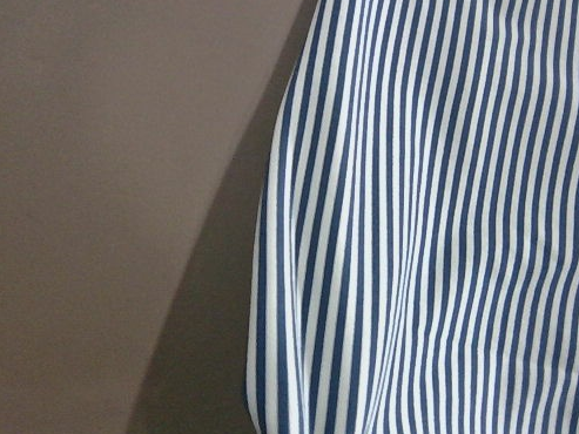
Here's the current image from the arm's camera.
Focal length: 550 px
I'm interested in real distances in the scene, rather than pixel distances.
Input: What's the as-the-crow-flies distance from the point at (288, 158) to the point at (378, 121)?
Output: approx. 0.045 metres
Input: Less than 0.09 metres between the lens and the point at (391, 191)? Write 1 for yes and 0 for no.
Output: 0
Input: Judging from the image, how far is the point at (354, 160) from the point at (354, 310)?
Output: approx. 0.061 metres
